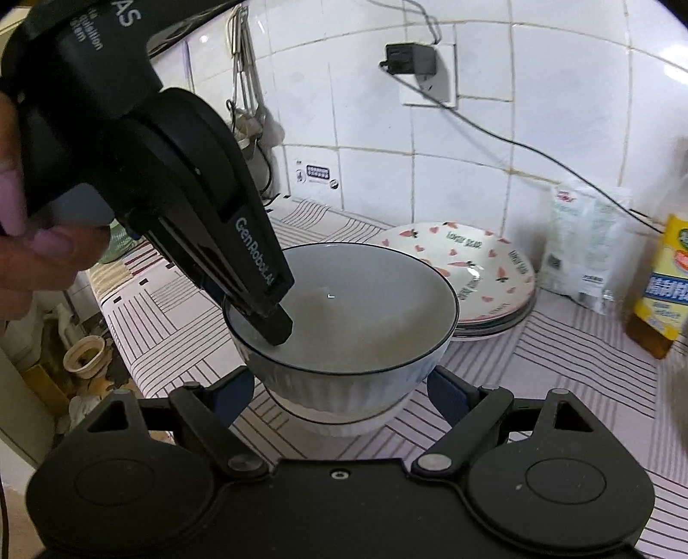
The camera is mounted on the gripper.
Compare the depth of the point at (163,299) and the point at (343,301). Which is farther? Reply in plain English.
I think the point at (163,299).
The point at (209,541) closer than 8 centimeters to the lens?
Yes.
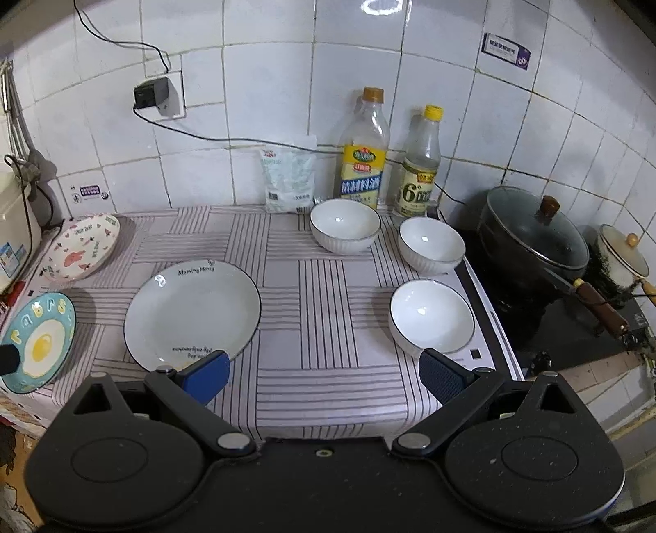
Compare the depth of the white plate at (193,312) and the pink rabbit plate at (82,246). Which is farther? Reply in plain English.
I think the pink rabbit plate.
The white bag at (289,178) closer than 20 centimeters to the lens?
No.
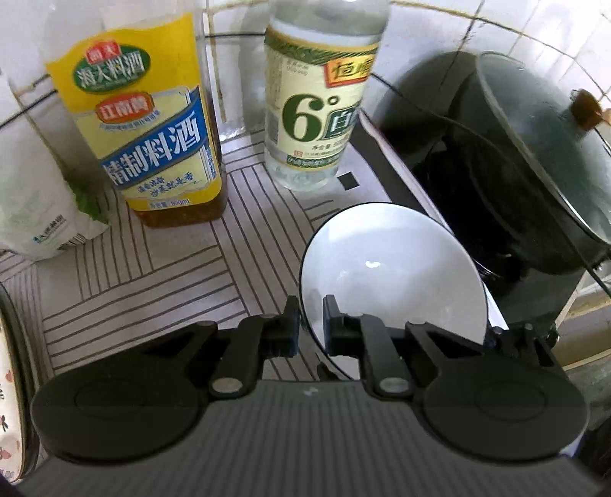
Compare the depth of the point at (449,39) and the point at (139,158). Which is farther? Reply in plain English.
I think the point at (449,39).
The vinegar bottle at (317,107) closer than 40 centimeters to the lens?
Yes.
